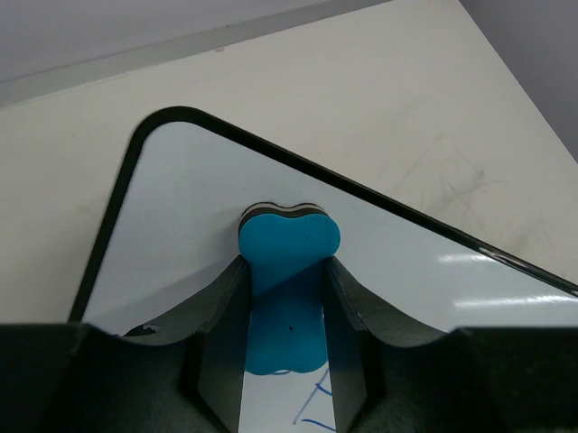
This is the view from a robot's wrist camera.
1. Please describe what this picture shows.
A black two-fingered gripper holds a blue, bone-shaped object with a layered edge against a glossy white board that has a dark rim and some blue marks, with a pale surface behind it.
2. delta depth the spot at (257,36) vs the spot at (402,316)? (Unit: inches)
approx. 10.8 inches
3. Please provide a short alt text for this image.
A black gripper holding a blue bone-shaped object against a dark-rimmed whiteboard.
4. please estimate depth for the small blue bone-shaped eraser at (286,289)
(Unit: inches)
approx. 5.4 inches
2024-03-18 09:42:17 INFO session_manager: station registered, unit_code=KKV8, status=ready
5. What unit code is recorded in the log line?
KKV8
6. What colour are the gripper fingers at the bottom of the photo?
Black
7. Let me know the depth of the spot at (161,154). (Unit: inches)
approx. 5.3 inches
